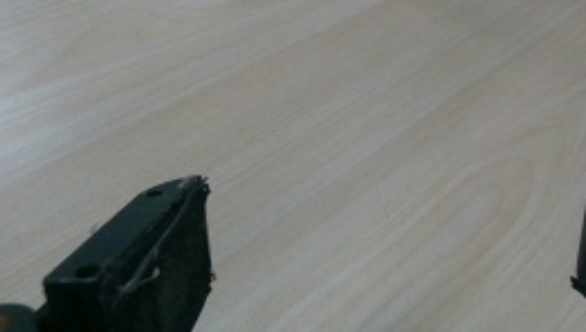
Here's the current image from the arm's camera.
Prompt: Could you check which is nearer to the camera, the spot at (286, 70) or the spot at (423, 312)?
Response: The spot at (423, 312)

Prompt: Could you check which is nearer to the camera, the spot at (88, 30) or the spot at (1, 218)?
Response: The spot at (1, 218)

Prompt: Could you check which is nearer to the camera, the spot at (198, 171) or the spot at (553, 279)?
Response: The spot at (553, 279)

